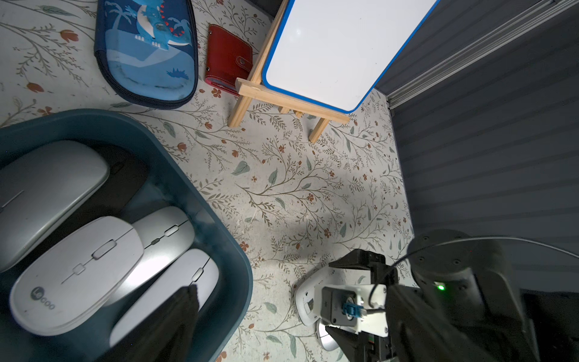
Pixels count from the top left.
[request] How far are the tips of the gripper jaws from the storage box at (219, 225) (centimetres)? Round it.
[reply] Around 15 centimetres, I'd say.
